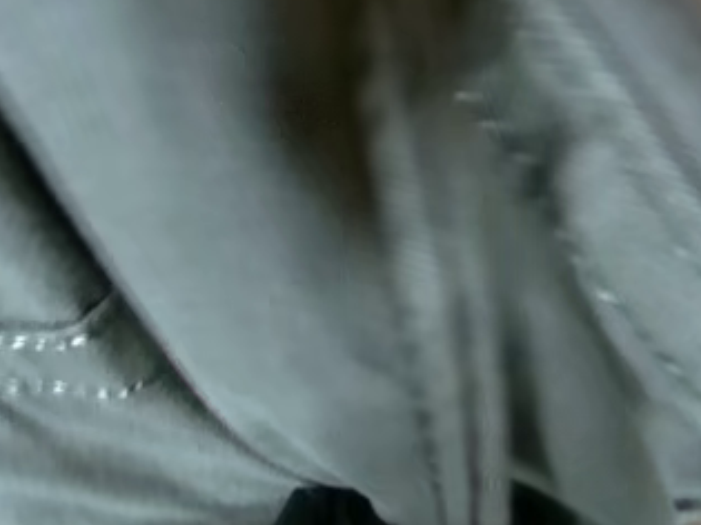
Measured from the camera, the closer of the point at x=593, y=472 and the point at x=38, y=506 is the point at x=593, y=472.
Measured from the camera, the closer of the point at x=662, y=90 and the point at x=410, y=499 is the point at x=662, y=90.
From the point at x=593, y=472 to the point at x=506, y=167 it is 38 mm.
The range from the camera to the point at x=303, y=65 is 77 mm.
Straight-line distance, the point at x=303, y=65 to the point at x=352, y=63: 5 mm.
